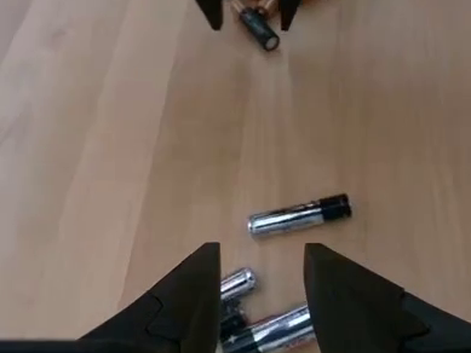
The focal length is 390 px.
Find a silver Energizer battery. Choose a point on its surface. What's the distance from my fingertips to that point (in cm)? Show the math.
Where the fingertips would meet: pixel (269, 262), depth: about 11.0 cm
Silver Energizer battery: pixel (325, 209), depth: about 16.0 cm
Ahead = object depth - fingertip depth = 16.0 - 11.0 = 5.0 cm
Right of the fingertips: about 2.7 cm
Down from the fingertips: about -1.3 cm
Distance = sqrt(ahead^2 + right^2 + down^2) = sqrt(5.0^2 + 2.7^2 + (-1.3)^2) = 5.8 cm
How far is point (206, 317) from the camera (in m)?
0.077
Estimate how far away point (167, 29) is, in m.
0.247
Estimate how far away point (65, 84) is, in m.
0.251
